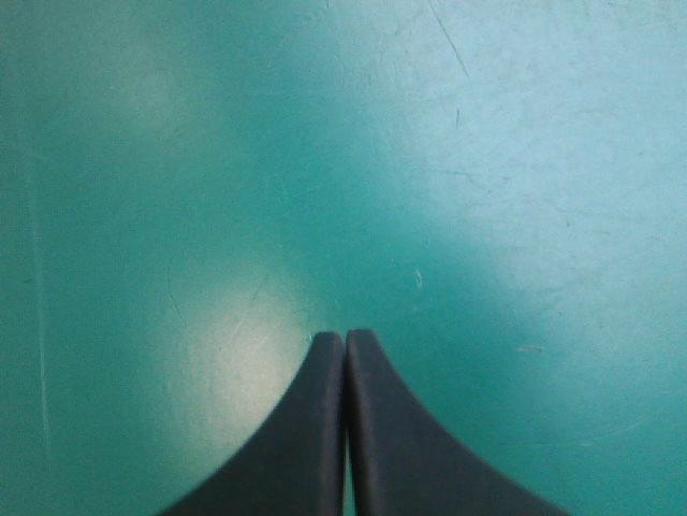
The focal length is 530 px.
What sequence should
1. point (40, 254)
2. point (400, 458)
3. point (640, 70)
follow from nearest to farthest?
point (400, 458) < point (640, 70) < point (40, 254)

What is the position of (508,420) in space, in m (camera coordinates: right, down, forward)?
(0.066, 0.074, 0.210)

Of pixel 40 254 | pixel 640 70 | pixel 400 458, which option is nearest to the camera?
pixel 400 458

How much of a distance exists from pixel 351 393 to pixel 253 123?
0.17 metres

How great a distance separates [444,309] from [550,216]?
55mm

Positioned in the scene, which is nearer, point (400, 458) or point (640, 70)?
point (400, 458)

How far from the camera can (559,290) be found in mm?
209

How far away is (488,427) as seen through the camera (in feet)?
0.69

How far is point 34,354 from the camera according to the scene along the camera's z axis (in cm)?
25.6

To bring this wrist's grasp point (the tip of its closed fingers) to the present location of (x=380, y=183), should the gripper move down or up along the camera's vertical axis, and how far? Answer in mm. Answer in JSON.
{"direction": "up", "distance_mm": 52}

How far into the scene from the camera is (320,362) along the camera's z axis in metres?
0.10

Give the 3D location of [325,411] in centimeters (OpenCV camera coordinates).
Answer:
(-0.2, 2.8, 8.3)

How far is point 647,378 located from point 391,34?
169 millimetres

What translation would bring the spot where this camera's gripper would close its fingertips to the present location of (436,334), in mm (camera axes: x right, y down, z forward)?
(38, 11, 97)

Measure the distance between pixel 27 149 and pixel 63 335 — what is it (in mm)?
93

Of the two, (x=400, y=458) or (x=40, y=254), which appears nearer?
(x=400, y=458)

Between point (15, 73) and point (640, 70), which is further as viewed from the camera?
point (15, 73)

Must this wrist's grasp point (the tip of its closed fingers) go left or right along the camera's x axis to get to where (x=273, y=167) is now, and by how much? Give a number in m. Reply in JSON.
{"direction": "left", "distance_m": 0.031}

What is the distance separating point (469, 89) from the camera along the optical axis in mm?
219

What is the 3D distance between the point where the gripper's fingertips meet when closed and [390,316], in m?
0.10

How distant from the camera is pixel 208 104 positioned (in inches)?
9.58

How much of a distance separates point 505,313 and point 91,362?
7.38 inches

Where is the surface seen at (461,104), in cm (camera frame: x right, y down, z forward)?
(5.0, -5.2, 22.0)

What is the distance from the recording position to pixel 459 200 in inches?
8.59

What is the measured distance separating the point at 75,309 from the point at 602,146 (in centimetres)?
24.1

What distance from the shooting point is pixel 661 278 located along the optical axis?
0.20 m

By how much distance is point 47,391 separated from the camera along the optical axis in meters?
0.25
